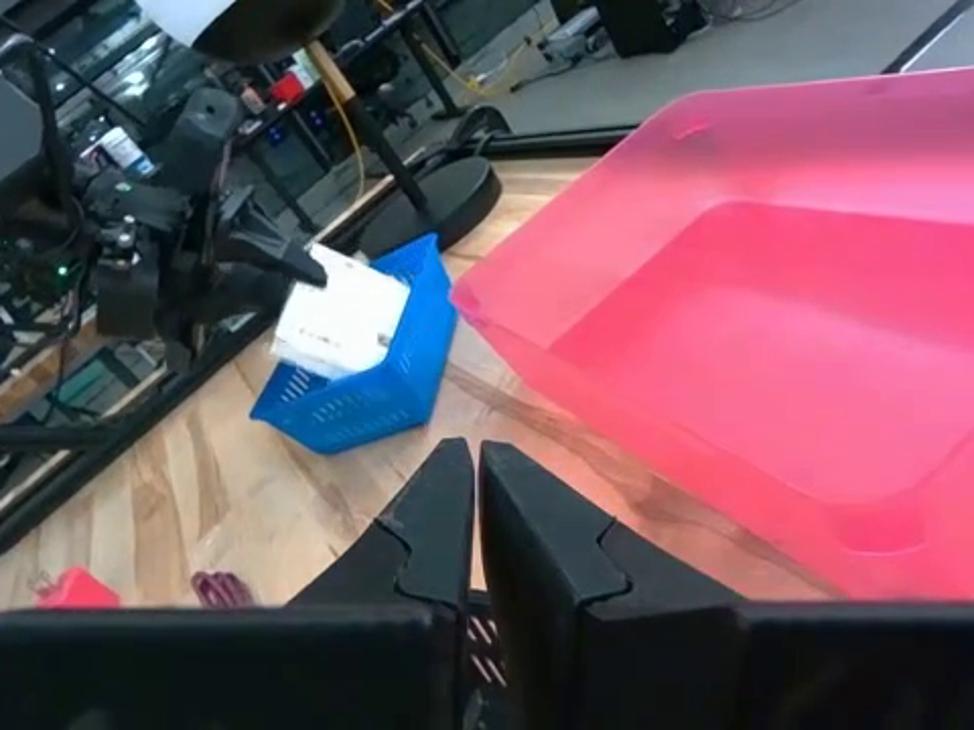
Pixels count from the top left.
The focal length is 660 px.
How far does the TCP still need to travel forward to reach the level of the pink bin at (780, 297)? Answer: 20.6 cm
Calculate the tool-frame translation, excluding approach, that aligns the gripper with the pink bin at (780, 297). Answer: right by 15.8 cm / down by 2.5 cm
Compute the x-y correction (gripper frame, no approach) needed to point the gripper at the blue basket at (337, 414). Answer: left by 6.4 cm / down by 11.9 cm
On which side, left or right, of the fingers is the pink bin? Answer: right
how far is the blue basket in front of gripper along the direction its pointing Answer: 27.7 cm
